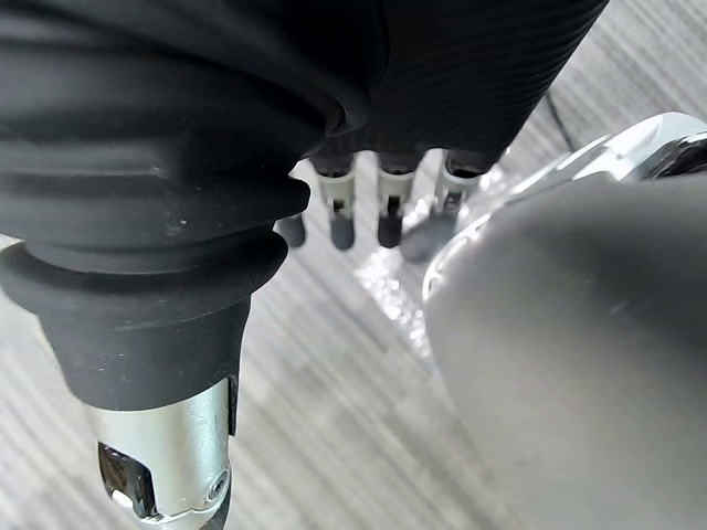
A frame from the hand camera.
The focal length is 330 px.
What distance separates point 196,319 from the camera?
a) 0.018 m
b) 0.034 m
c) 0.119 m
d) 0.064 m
d
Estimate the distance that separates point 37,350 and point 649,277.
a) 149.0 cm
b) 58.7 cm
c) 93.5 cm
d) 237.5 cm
c
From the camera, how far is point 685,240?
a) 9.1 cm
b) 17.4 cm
a
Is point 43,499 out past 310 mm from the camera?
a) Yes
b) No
a
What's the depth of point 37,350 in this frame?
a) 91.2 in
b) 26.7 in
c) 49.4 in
b
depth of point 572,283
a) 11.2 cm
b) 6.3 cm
a
